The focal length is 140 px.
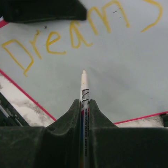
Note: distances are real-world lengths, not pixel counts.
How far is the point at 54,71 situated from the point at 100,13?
0.109m

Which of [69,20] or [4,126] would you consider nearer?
[69,20]

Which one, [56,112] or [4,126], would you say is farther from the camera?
[4,126]

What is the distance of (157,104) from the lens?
26.1 centimetres

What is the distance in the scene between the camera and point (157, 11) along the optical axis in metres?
0.151

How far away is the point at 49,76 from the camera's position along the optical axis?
223 mm

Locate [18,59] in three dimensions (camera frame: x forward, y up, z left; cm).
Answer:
(20.6, 3.6, 9.7)

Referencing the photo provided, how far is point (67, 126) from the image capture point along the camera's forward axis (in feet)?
0.262

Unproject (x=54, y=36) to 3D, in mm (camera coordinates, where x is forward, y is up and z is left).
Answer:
(178, 61, 38)

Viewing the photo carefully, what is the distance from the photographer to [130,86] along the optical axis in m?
0.232

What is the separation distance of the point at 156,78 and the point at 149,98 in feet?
0.161

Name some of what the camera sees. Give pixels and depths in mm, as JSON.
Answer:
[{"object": "white marker", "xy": [84, 91], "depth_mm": 149}]

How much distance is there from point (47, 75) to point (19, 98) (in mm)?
318

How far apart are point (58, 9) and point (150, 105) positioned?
0.230m

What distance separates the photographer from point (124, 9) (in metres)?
0.152

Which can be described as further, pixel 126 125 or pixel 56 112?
pixel 126 125

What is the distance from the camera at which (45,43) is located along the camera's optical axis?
0.186 m

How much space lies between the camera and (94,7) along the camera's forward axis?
153 millimetres
